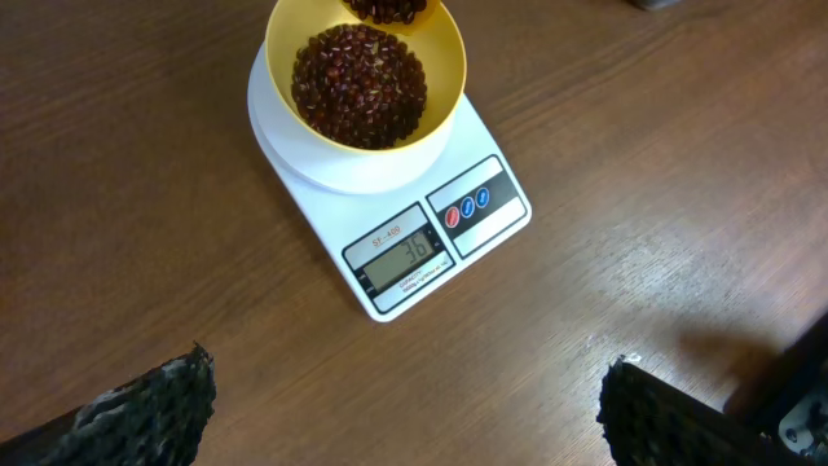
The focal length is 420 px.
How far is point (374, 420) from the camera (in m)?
0.307
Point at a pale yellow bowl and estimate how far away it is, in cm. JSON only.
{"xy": [444, 43], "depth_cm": 27.5}
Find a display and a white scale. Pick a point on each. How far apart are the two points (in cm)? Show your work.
Display: pixel (412, 251), depth ≈ 30.9 cm
White scale: pixel (409, 212), depth ≈ 30.8 cm
Offset across the image ≈ 2.8 cm
Depth offset = 30.9 - 30.8 = 0.1 cm
Total distance = √(offset across the image² + depth offset²) = √(2.8² + 0.1²) = 2.8 cm
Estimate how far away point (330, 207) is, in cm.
29.5
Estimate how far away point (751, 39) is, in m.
0.429
